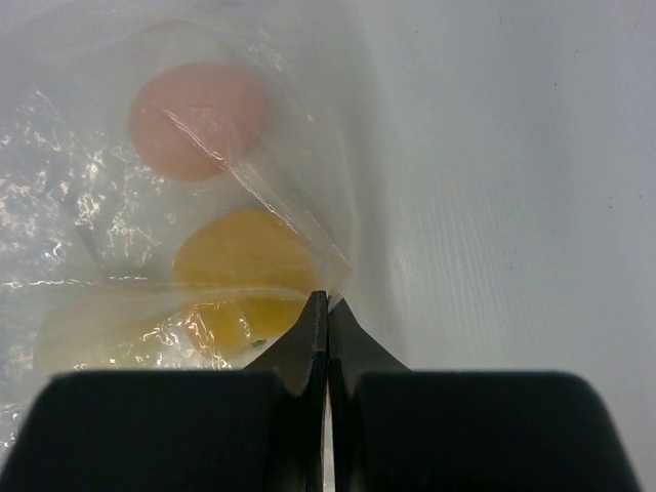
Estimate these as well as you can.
[request] Tell me how far into the scene the spot at x=172, y=144 sits, measured from the camera. Roughly is fine.
[reply] Approximately 8 inches.
[request] If you stretched a string from the spot at x=34, y=350 straight to the spot at x=244, y=60, how long would it be? Roughly is fine.
[reply] Approximately 7 inches.
[request] Is the gap between the camera and the spot at x=282, y=152 smaller than 6 inches?
[reply] No.
